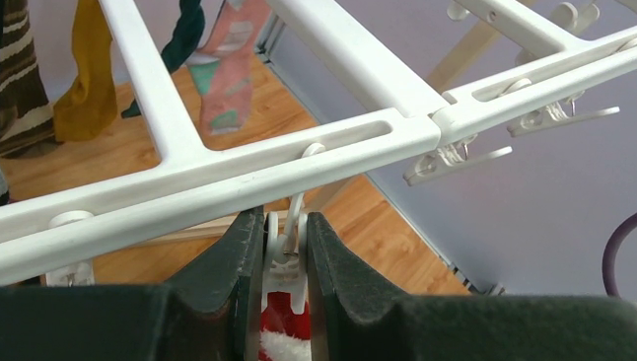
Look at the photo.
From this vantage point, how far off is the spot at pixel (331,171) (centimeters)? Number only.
13.7
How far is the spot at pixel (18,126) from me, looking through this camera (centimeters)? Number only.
44.5
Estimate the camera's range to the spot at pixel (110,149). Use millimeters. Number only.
644
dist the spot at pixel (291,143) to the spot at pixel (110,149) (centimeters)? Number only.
60.0
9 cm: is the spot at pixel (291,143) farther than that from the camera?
Yes
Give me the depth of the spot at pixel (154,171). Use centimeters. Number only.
11.9
